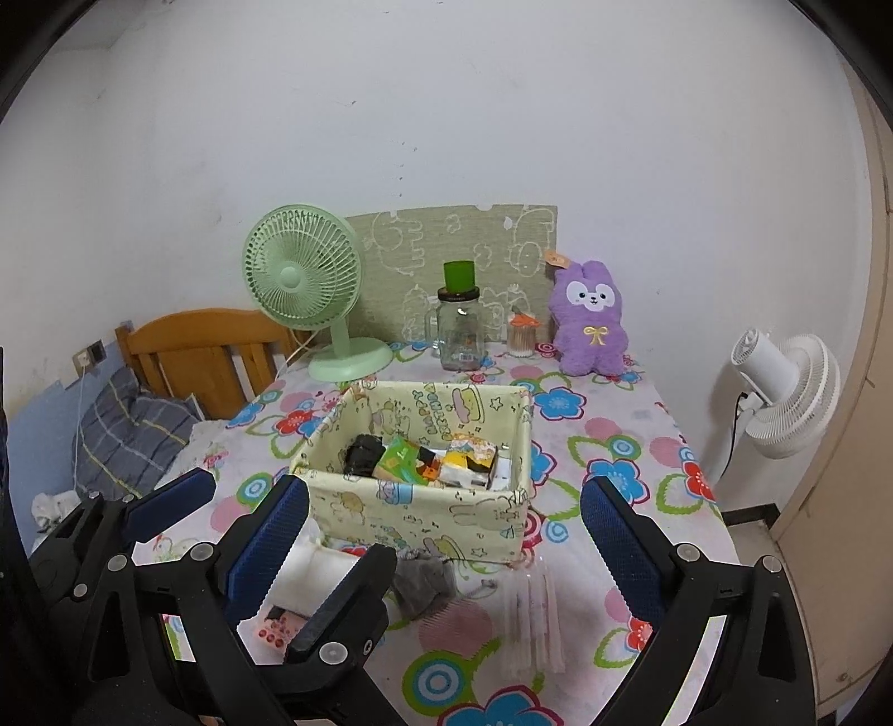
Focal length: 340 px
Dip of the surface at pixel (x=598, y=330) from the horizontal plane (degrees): 54°
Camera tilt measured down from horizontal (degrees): 26°
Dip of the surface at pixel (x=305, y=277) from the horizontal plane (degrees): 83°
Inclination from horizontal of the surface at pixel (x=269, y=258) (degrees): 84°
